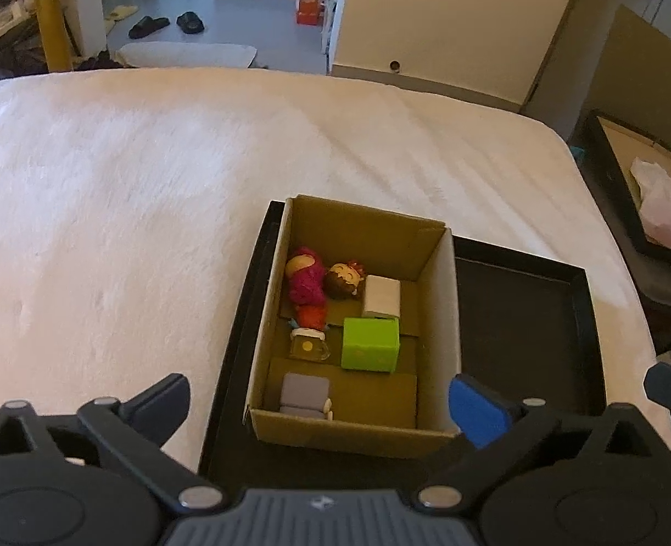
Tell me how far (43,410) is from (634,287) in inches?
30.09

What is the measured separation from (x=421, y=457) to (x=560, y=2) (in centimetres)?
172.6

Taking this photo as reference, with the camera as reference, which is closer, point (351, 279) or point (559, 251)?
point (351, 279)

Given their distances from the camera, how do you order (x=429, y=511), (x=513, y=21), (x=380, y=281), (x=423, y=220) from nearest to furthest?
(x=429, y=511)
(x=423, y=220)
(x=380, y=281)
(x=513, y=21)

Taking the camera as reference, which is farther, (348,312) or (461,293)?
(461,293)

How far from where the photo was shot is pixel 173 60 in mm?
1467

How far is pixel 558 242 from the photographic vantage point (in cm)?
53.4

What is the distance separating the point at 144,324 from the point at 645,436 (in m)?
0.387

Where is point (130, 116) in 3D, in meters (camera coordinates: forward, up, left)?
(0.559, 0.252, 0.326)

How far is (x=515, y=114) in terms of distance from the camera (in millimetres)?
738

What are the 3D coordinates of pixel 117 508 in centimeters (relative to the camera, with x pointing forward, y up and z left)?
(5.0, -3.7, 3.4)

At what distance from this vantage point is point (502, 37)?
1.361 m

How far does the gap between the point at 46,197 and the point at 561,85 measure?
5.632 feet

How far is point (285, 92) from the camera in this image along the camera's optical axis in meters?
0.644

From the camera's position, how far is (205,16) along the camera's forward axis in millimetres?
1853

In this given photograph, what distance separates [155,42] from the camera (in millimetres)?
1562

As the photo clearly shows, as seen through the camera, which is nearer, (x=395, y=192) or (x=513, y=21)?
(x=395, y=192)

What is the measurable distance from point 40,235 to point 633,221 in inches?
36.14

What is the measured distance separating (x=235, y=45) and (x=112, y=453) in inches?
76.05

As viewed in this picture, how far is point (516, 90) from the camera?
5.135 ft

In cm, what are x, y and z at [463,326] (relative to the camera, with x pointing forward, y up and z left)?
(42.0, -5.7, -13.8)

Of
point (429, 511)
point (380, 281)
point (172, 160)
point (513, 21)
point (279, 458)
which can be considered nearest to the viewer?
point (429, 511)

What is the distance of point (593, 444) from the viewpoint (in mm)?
70
